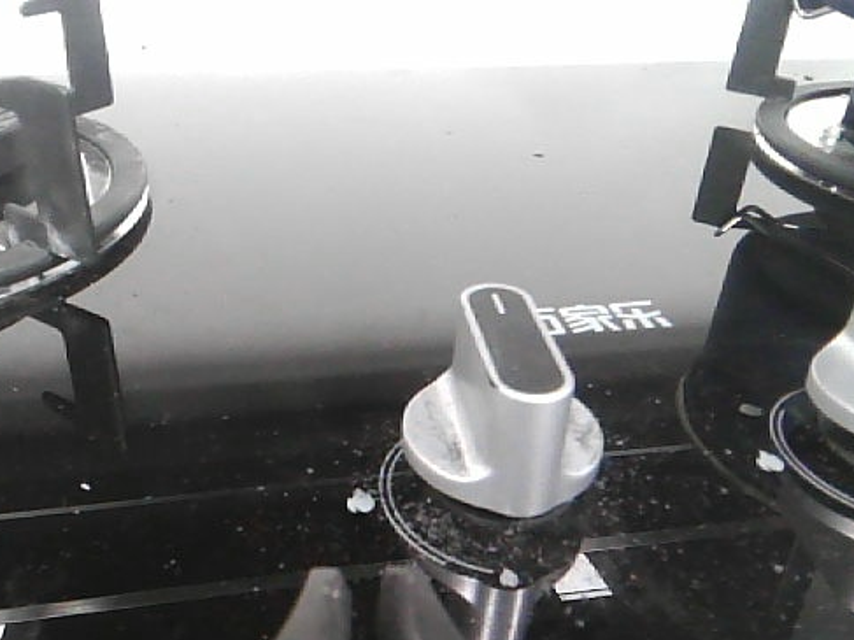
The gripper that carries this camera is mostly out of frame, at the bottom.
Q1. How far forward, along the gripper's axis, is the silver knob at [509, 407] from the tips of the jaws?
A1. 52 mm forward.

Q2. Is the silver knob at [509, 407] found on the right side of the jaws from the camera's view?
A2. yes

